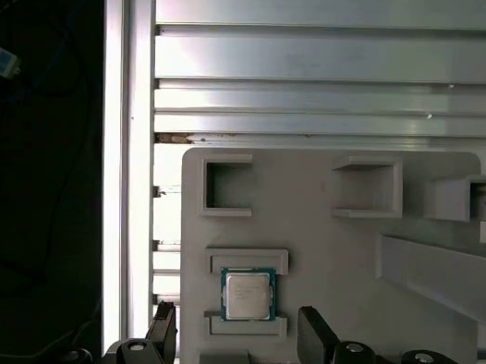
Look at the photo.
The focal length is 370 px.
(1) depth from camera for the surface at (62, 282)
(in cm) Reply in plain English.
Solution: Looks like 107.3 cm.
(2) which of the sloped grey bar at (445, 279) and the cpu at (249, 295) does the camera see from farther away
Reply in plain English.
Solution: It would be the cpu.
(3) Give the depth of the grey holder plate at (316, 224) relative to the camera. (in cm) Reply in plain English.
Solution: It's 26.7 cm away.
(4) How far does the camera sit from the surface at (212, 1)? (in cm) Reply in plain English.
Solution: About 27.7 cm from the camera.
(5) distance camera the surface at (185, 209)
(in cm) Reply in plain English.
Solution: The camera is 26.6 cm from the surface at (185, 209).
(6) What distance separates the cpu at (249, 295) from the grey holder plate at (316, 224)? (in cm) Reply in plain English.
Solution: About 7.0 cm apart.
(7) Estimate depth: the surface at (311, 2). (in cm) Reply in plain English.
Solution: Roughly 28.1 cm from the viewpoint.
